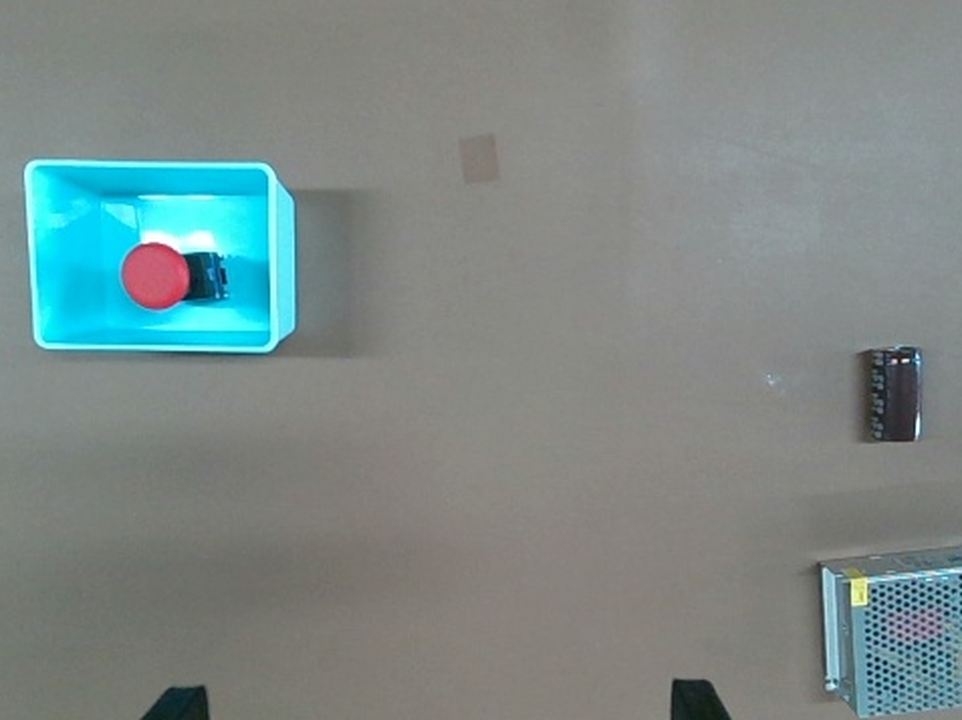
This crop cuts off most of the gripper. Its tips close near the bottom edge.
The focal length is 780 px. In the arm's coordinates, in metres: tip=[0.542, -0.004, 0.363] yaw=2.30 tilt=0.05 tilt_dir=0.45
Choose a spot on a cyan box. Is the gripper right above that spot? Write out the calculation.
Cyan box: at (148, 341)
Where the gripper would land: (487, 422)
Gap right in the image: about -0.205 m
Gap up in the image: about 0.061 m
Image right, in the arm's axes = (cos(yaw), sin(yaw)) = (cos(2.30), sin(2.30)) = (-0.666, 0.746)
Image up, in the arm's axes = (-sin(yaw), cos(yaw)) = (-0.746, -0.666)
Move = gap right * image right + gap up * image up = -0.205 * (-0.666, 0.746) + 0.061 * (-0.746, -0.666) = (0.091, -0.194) m
Target = tip + move = (0.542, -0.004) + (0.091, -0.194) = (0.633, -0.198) m
Distance to move = sqrt(0.091^2 + (-0.194)^2) = 0.214 m
Lined up (within 0.02 m)? 0.214 >= 0.02, so no
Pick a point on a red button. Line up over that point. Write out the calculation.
Red button: at (156, 273)
Where the gripper would land: (487, 422)
Gap right in the image: about -0.183 m
Gap up in the image: about 0.101 m
Image right, in the arm's axes = (cos(yaw), sin(yaw)) = (cos(2.30), sin(2.30)) = (-0.666, 0.746)
Image up, in the arm's axes = (-sin(yaw), cos(yaw)) = (-0.746, -0.666)
Move = gap right * image right + gap up * image up = -0.183 * (-0.666, 0.746) + 0.101 * (-0.746, -0.666) = (0.047, -0.204) m
Target = tip + move = (0.542, -0.004) + (0.047, -0.204) = (0.589, -0.208) m
Distance to move = sqrt(0.047^2 + (-0.204)^2) = 0.209 m
Already lined up (within 0.02 m)? 0.209 >= 0.02, so no
